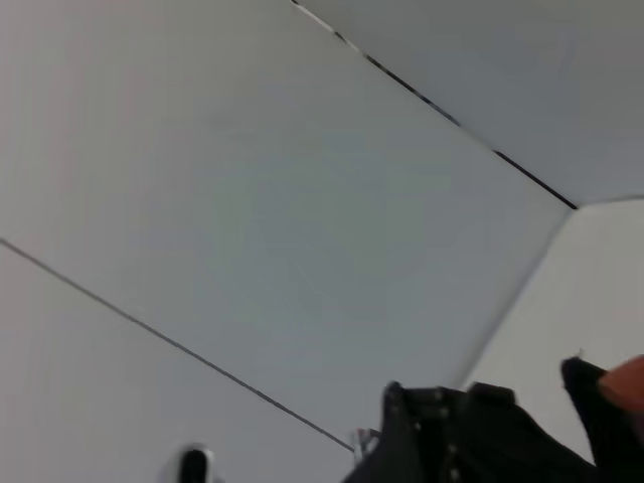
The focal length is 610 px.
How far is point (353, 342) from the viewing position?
2.340 ft

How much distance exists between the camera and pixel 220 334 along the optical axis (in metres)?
0.678

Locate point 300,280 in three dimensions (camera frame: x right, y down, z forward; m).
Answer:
(-0.033, 0.043, 0.695)

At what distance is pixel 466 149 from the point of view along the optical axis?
73.3 centimetres

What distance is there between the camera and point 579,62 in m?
0.527

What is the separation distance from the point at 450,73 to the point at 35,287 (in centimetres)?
48.7

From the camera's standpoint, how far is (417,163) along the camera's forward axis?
72.0 cm

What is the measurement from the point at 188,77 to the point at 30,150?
0.580 feet

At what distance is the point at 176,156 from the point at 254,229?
0.115 m

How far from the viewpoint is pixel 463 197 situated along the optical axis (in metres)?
0.735

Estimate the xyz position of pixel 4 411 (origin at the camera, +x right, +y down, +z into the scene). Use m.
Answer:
(-0.334, 0.173, 0.633)

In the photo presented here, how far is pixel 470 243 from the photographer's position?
0.740m

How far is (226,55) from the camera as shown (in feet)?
2.185

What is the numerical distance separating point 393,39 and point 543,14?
188 mm

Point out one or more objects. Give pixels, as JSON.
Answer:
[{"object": "black linkage", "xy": [453, 434]}]
